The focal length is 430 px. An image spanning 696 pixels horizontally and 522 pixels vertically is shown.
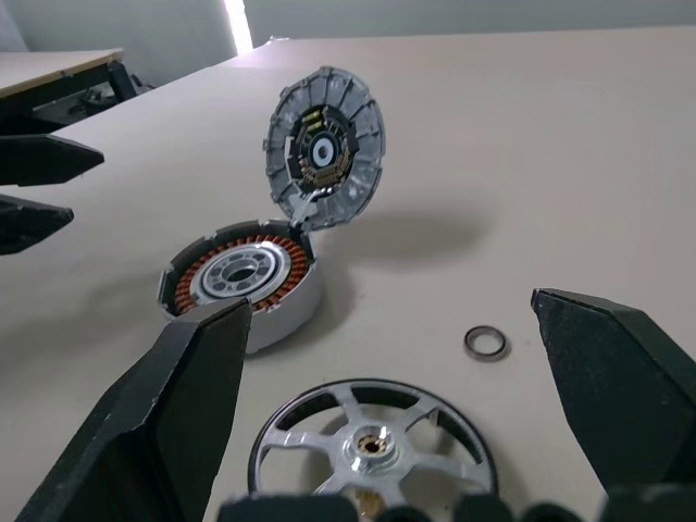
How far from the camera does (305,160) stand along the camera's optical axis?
259 mm

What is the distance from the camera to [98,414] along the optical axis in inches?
2.36

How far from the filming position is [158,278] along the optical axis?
0.962ft

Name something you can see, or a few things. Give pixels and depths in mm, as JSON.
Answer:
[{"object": "rotor", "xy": [370, 445], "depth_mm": 150}]

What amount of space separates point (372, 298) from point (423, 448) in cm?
9.3

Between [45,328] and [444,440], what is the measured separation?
0.829ft

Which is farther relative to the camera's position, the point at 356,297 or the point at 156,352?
the point at 356,297

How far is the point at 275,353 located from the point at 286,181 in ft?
0.35

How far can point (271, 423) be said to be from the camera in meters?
0.16

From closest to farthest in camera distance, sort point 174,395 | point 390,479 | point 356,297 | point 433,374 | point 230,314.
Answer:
point 174,395, point 230,314, point 390,479, point 433,374, point 356,297

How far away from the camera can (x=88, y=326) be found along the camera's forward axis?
265 mm

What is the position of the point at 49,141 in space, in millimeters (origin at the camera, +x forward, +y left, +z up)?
(245, 169, 68)

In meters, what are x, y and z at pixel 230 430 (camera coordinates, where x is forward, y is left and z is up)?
(0.086, 0.022, -0.034)

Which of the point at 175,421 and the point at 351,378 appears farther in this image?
the point at 351,378

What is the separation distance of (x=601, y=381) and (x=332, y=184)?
196 millimetres

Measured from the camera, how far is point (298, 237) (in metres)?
0.26

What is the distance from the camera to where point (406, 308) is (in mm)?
231

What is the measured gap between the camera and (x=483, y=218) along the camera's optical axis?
0.28 meters
